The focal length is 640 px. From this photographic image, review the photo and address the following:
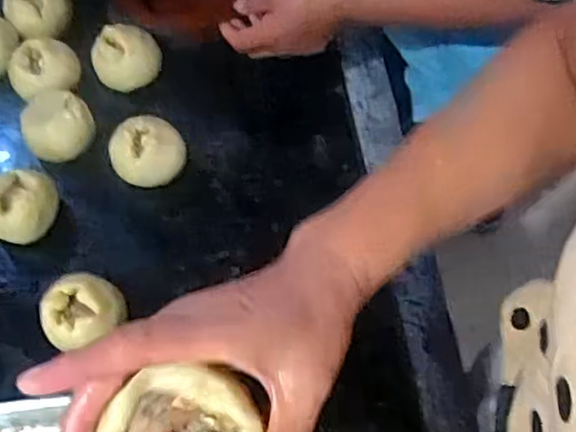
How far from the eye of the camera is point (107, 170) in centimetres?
70.1

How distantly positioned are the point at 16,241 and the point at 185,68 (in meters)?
0.282

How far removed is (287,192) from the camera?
710 millimetres

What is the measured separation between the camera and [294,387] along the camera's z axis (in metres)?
0.282

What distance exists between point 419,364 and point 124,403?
16.14 inches

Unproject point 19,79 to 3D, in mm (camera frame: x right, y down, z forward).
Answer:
(-308, -157, 717)

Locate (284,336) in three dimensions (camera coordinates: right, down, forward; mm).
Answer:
(-2, 54, 286)

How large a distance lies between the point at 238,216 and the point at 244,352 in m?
0.422

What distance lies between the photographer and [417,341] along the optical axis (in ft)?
2.083

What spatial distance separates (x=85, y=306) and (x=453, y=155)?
0.376m

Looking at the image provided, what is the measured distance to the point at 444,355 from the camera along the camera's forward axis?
2.087 ft

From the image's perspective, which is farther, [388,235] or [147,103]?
[147,103]

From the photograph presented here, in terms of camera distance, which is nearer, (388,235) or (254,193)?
(388,235)

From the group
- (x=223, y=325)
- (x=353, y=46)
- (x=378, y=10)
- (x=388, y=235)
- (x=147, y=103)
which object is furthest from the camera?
(x=353, y=46)

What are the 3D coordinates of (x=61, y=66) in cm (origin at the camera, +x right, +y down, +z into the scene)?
(-25.5, -16.7, 70.7)

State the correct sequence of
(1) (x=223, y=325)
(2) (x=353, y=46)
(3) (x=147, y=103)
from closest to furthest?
1. (1) (x=223, y=325)
2. (3) (x=147, y=103)
3. (2) (x=353, y=46)

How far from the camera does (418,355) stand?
0.631 meters

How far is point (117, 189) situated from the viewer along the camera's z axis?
69.2 centimetres

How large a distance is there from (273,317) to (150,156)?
1.335 ft

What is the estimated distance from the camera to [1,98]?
743 mm

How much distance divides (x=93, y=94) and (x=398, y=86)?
36.9 centimetres

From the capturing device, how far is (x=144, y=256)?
66.6 cm

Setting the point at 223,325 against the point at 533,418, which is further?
the point at 533,418
